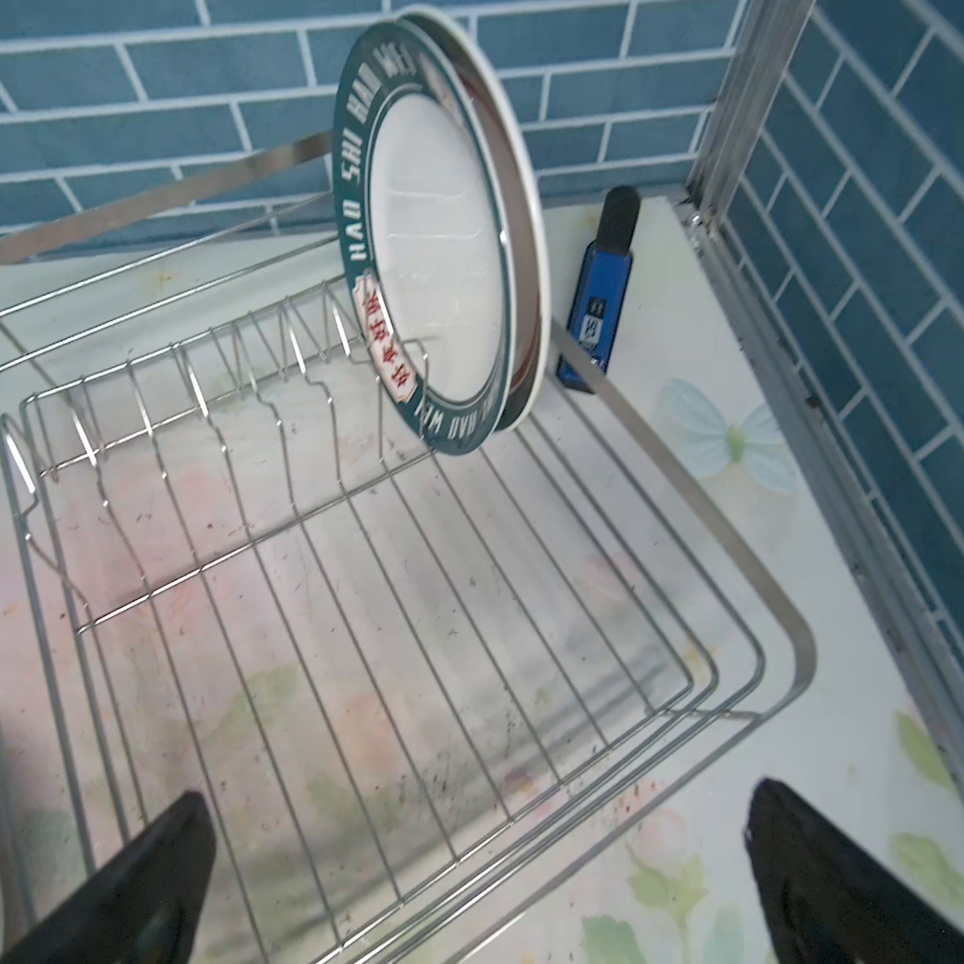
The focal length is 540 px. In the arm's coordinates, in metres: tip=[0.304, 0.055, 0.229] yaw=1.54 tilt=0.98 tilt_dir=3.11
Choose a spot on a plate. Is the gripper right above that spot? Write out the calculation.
Plate: at (415, 182)
Spot straight below the gripper: (470, 827)
Gap right in the image: about -0.028 m
Gap up in the image: about 0.291 m
Image right, in the arm's axes = (cos(yaw), sin(yaw)) = (cos(1.54), sin(1.54)) = (0.031, 1.000)
Image up, in the arm's axes = (-sin(yaw), cos(yaw)) = (-1.000, 0.031)
Move = gap right * image right + gap up * image up = -0.028 * (0.031, 1.000) + 0.291 * (-1.000, 0.031) = (-0.292, -0.019) m
New position = tip + move = (0.304, 0.055) + (-0.292, -0.019) = (0.012, 0.036) m
Length of the move = sqrt((-0.292)^2 + (-0.019)^2) = 0.293 m
Lined up (within 0.02 m)? 0.293 >= 0.02, so no
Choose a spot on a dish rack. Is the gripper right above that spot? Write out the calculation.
Dish rack: at (437, 657)
Spot straight below the gripper: (470, 827)
Gap right in the image: about -0.019 m
Gap up in the image: about 0.082 m
Image right, in the arm's axes = (cos(yaw), sin(yaw)) = (cos(1.54), sin(1.54)) = (0.031, 1.000)
Image up, in the arm's axes = (-sin(yaw), cos(yaw)) = (-1.000, 0.031)
Move = gap right * image right + gap up * image up = -0.019 * (0.031, 1.000) + 0.082 * (-1.000, 0.031) = (-0.083, -0.016) m
New position = tip + move = (0.304, 0.055) + (-0.083, -0.016) = (0.221, 0.039) m
Length of the move = sqrt((-0.083)^2 + (-0.016)^2) = 0.085 m
Lined up (within 0.02 m)? 0.085 >= 0.02, so no
